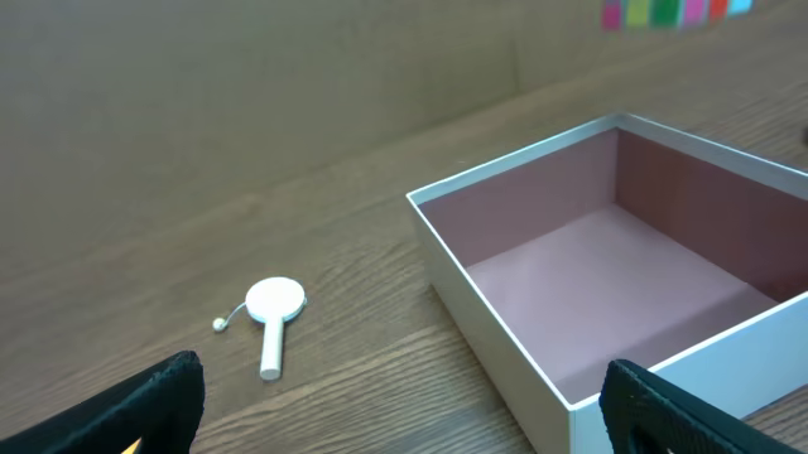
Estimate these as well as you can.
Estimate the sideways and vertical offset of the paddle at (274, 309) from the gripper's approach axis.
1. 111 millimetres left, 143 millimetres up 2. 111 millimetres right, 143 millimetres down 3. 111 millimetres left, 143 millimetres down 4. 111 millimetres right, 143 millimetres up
3
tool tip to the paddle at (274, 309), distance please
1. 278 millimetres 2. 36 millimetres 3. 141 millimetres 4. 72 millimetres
1
